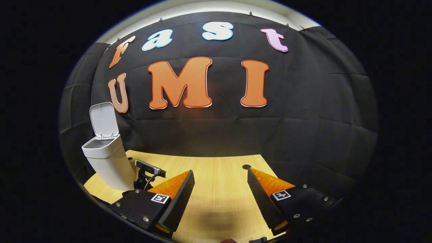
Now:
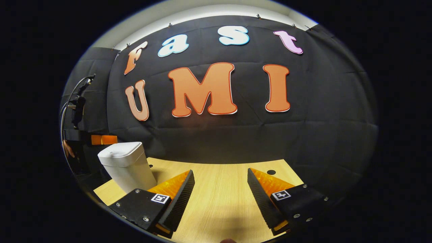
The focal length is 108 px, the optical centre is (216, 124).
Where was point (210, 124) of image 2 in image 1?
[185, 116]
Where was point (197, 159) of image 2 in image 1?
[173, 151]
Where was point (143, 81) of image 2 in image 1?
[124, 74]
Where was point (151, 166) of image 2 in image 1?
[130, 158]
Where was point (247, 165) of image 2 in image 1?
[223, 159]
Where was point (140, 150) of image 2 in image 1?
[119, 141]
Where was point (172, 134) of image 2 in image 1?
[149, 126]
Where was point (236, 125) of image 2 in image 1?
[210, 118]
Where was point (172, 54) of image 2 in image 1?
[154, 48]
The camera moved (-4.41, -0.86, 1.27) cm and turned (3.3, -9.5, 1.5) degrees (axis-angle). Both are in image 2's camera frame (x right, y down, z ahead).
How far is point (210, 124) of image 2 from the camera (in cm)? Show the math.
In image 1: (185, 116)
Lens distortion: small
With the camera's turn undone = (185, 116) rotated by (-3.3, 9.5, -1.5) degrees = (204, 123)
Parallax in x = 204 - 210 = -6 px, too small to triangulate
Estimated depth ≈ 60.2 cm
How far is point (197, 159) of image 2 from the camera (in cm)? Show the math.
In image 1: (173, 151)
Lens distortion: too large to triangulate
Estimated depth ≈ 68.6 cm
